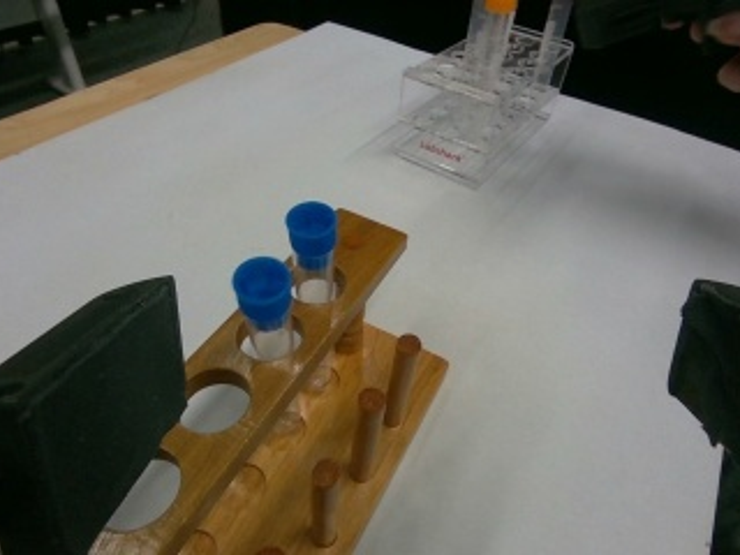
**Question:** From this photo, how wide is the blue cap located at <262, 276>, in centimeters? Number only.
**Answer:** 1.4

